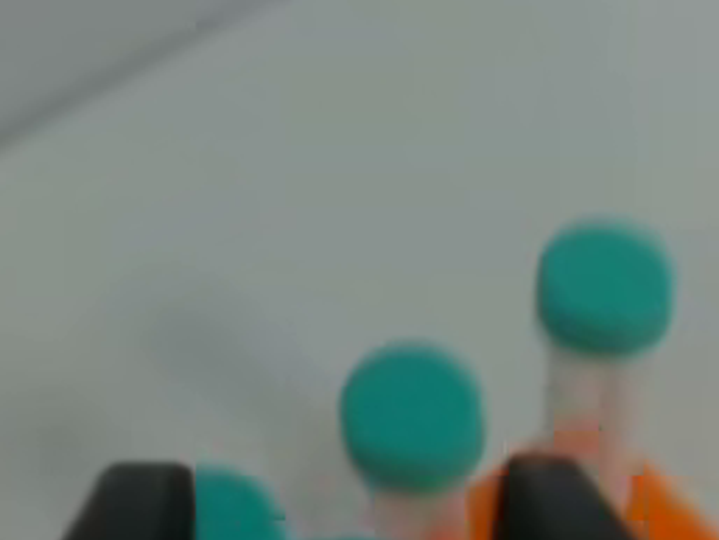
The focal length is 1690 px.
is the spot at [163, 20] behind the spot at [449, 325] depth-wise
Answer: Yes.
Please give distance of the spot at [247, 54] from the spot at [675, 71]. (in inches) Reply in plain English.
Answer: Straight-line distance, the spot at [247, 54] to the spot at [675, 71]: 4.8 inches.
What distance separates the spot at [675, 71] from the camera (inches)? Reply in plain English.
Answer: Along the camera's viewing axis, the spot at [675, 71] is 18.6 inches out.
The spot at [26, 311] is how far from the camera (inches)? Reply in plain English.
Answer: Relative to the camera, the spot at [26, 311] sits at a depth of 16.6 inches.
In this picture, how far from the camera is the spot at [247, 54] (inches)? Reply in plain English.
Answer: The spot at [247, 54] appears at a camera distance of 19.1 inches.
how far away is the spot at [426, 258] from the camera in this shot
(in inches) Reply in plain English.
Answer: Along the camera's viewing axis, the spot at [426, 258] is 16.9 inches out.
